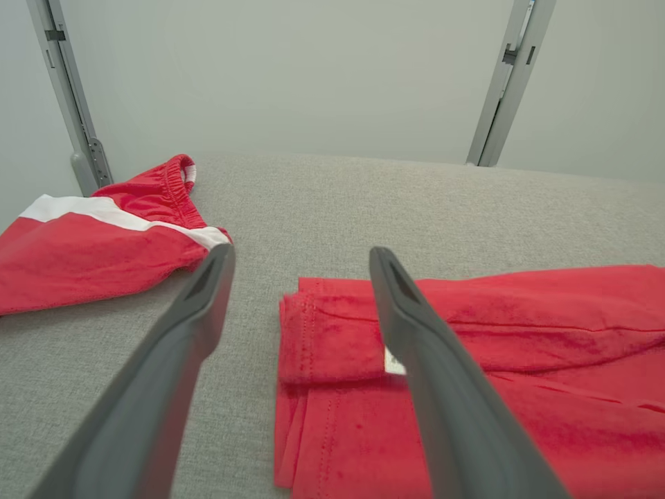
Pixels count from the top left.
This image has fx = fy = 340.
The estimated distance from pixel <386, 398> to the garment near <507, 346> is 0.08 m.
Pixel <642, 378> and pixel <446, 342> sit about 0.23 m from each other.
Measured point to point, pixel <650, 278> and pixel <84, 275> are 0.41 m apart.
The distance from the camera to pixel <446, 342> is 0.08 m.
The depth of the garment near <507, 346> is 0.22 m.
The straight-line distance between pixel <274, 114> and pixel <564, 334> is 0.73 m.
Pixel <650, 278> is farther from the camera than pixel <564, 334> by 0.05 m.
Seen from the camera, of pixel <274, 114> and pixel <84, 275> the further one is pixel <274, 114>.
